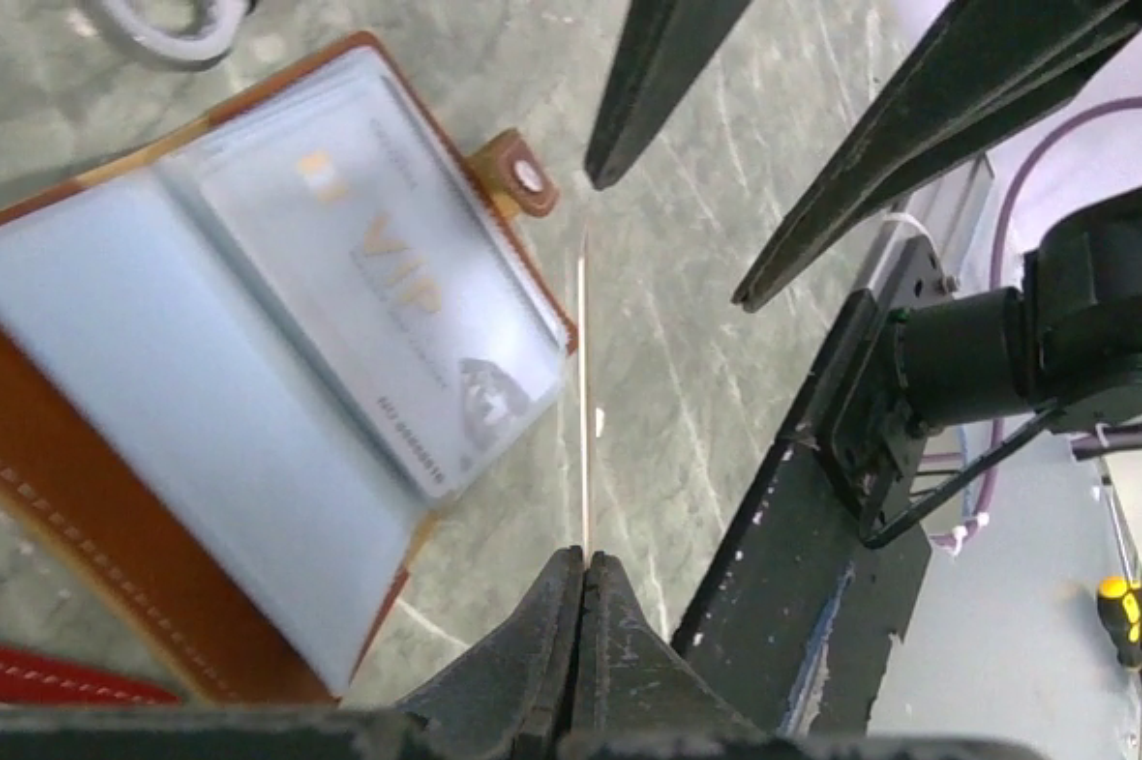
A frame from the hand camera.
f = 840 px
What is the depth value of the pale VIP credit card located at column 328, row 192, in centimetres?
Roughly 19.0 centimetres.
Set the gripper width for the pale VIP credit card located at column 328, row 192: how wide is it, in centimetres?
Roughly 9.5 centimetres.
